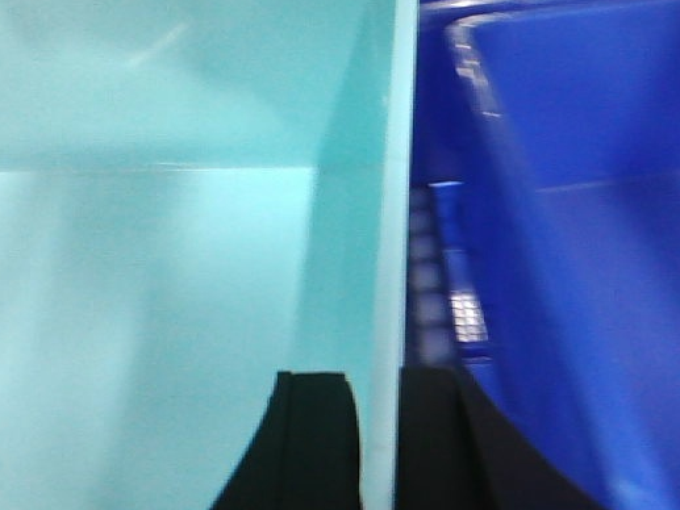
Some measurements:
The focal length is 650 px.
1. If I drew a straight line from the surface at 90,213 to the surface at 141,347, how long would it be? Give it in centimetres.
Approximately 6.0 centimetres.
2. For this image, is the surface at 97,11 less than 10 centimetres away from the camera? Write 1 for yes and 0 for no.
0
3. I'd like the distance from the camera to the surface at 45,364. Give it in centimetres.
I'd say 22.1 centimetres.
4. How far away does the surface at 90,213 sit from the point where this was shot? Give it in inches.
About 9.6 inches from the camera.
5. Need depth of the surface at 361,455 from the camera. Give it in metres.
I'd say 0.094 metres.
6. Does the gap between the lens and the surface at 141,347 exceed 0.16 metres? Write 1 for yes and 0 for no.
1
